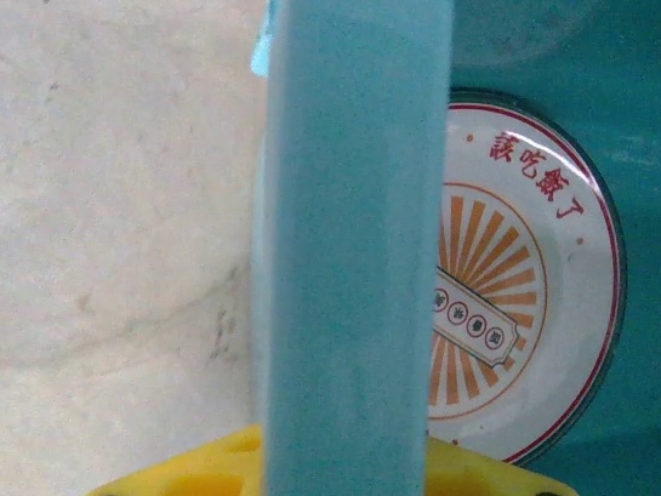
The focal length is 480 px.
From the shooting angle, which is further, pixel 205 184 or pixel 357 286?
pixel 205 184

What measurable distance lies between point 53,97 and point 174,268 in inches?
3.26

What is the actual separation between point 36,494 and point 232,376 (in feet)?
0.30

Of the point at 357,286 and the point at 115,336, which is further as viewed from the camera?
the point at 115,336

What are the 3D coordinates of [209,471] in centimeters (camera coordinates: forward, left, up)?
(6.9, 1.8, -3.3)

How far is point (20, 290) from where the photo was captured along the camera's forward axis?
18.6 centimetres

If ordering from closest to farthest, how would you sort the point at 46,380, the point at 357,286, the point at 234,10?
the point at 357,286, the point at 46,380, the point at 234,10

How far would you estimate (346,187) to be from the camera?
0.05 metres

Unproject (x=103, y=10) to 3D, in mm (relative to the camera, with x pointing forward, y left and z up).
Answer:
(193, 92, 96)

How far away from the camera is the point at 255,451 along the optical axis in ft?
0.25

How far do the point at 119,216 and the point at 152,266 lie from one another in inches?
0.97

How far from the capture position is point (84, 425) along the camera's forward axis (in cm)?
19.5

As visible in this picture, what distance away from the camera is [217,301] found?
21.3 cm

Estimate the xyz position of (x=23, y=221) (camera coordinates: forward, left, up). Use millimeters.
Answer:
(186, 122, 11)

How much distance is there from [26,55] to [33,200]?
0.185ft

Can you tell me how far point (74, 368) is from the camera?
194 millimetres

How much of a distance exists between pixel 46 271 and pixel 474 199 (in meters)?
0.19

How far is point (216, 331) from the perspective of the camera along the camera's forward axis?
8.38 inches

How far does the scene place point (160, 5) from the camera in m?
0.20

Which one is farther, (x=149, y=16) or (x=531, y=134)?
(x=531, y=134)

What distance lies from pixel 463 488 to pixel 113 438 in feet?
0.59

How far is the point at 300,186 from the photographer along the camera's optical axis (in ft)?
0.17

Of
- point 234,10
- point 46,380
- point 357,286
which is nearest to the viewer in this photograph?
point 357,286
